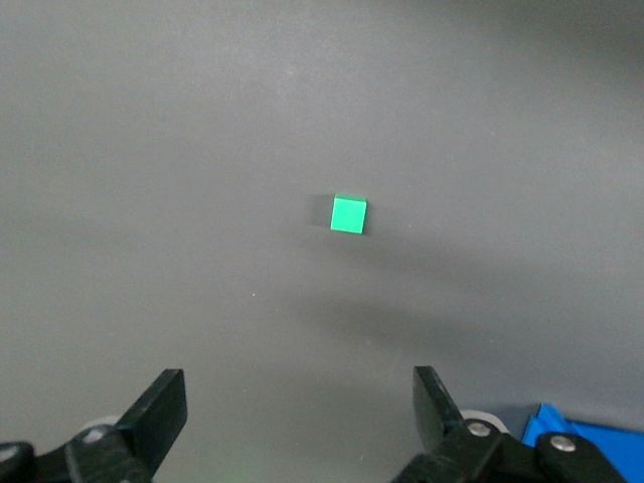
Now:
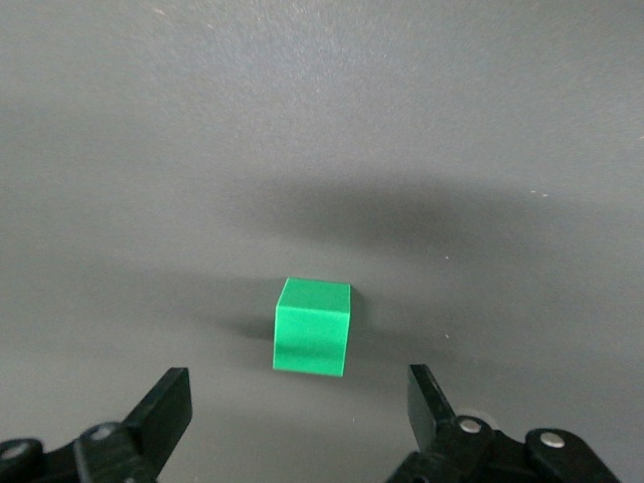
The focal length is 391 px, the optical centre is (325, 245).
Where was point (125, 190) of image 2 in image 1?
[266, 150]
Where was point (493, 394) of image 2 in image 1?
[433, 258]
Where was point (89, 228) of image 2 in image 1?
[246, 168]
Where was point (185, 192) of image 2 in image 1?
[294, 152]
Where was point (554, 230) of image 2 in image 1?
[458, 175]
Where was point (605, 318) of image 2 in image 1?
[482, 218]
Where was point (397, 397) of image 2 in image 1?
[387, 259]
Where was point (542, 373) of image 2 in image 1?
[456, 246]
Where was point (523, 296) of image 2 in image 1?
[446, 206]
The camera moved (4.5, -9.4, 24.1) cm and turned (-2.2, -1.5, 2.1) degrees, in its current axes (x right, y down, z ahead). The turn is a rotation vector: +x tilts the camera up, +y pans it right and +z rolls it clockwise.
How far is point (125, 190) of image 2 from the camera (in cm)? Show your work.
Match in image 1: (266, 150)
Lens distortion: small
Corrected for the turn = (266, 150) rotated by (2.2, 1.5, -2.1) degrees = (272, 136)
Disparity in x = 272 - 125 = 147 px
Pixels from centre = 272 - 325 = -53 px
Depth = (focal length * move right - pixels from centre * move ahead) / disparity = (391 * 4.5 - (-53) * 24.1) / 147 = (1759.5 - (-1277.3)) / 147 = 3036.8 / 147 = 20.7 cm
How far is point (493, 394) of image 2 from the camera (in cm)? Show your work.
Match in image 1: (433, 258)
Lens distortion: small
Corrected for the turn = (433, 258) rotated by (2.2, 1.5, -2.1) degrees = (444, 239)
Disparity in y = 239 - 394 = -155 px
Pixels from centre = 239 - 245 = -6 px
Depth = (focal length * move down - pixels from centre * move ahead) / disparity = (391 * (-9.4) - (-6) * 24.1) / (-155) = (-3675.4 - (-144.6)) / (-155) = -3530.8 / (-155) = 22.8 cm
